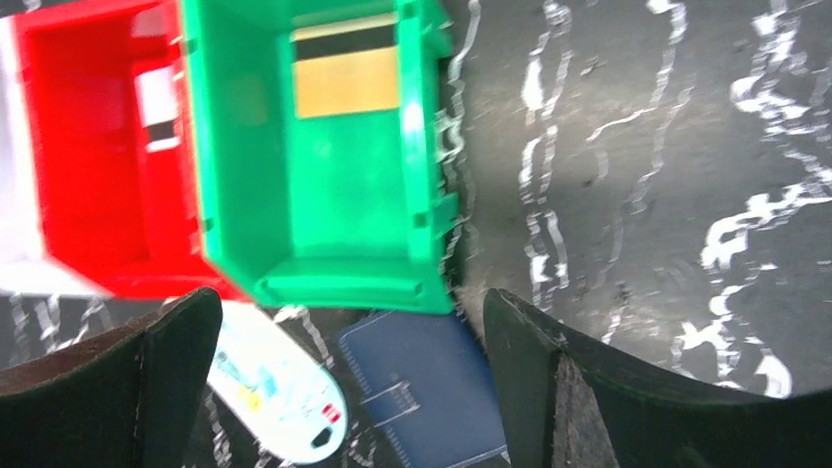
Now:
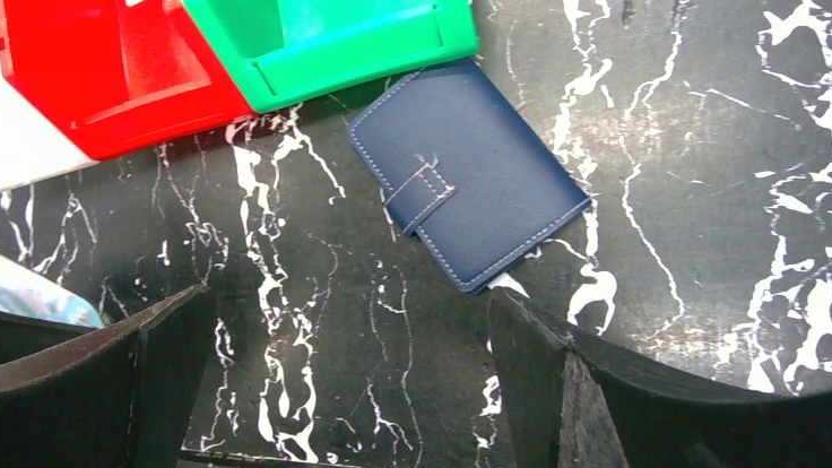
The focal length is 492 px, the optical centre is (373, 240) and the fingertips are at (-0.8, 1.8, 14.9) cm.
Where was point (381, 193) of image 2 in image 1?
[361, 390]
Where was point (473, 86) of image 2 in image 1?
[445, 329]
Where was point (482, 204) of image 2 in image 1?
[440, 423]
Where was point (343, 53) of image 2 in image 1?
[338, 293]
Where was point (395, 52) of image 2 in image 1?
[381, 300]
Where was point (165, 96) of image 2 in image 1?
[180, 279]
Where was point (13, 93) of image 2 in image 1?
[47, 266]
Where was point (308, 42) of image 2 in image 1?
[309, 277]
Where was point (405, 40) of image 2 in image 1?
[390, 297]
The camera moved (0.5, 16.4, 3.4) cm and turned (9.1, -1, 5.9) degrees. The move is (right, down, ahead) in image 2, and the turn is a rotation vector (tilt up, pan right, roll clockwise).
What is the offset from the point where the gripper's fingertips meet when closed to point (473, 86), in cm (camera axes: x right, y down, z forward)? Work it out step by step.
Same point in image 1: (445, 329)
Lens distortion: small
With the camera's turn undone = (445, 329) rotated by (-9.1, 1, -5.9) degrees = (470, 404)
Parallax in y = 404 - 86 = 318 px
Pixels from centre = 404 - 240 = 164 px
Depth = (focal length × move down - pixels from centre × move ahead) / parallax = (492 × 16.4 - 164 × 3.4) / 318 = (8068.8 - 557.6) / 318 = 7511.2 / 318 = 23.6 cm
Right of the camera = (x - centre x) × depth / focal length = (473 - 373) × 23.6 / 492 = 4.8 cm
Down from the camera = (y - centre y) × depth / focal length = (86 - 240) × 23.6 / 492 = -7.4 cm
Offset = (right, down, depth) - fingertips = (4.8, -7.4, 23.6) - (-0.8, 1.8, 14.9) = (5.6, -9.2, 8.7) cm
Would closing now pinch that exact spot? no
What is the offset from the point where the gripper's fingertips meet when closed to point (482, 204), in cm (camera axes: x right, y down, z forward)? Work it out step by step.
Same point in image 1: (440, 423)
Lens distortion: small
With the camera's turn undone = (440, 423) rotated by (-9.1, 1, -5.9) degrees = (478, 510)
Parallax in y = 510 - 204 = 306 px
Pixels from centre = 510 - 240 = 270 px
Depth = (focal length × move down - pixels from centre × move ahead) / parallax = (492 × 16.4 - 270 × 3.4) / 306 = (8068.8 - 918) / 306 = 7150.8 / 306 = 23.4 cm
Right of the camera = (x - centre x) × depth / focal length = (482 - 373) × 23.4 / 492 = 5.2 cm
Down from the camera = (y - centre y) × depth / focal length = (204 - 240) × 23.4 / 492 = -1.7 cm
Offset = (right, down, depth) - fingertips = (5.2, -1.7, 23.4) - (-0.8, 1.8, 14.9) = (6.0, -3.5, 8.5) cm
Would closing now pinch that exact spot? no
